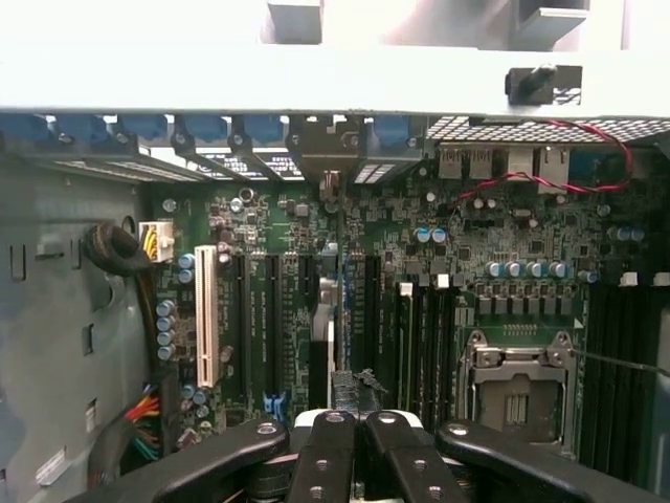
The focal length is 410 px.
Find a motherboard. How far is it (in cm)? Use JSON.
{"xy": [417, 287], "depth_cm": 24.7}
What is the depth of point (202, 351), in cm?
24.8
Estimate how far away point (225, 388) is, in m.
0.264
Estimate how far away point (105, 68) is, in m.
0.102
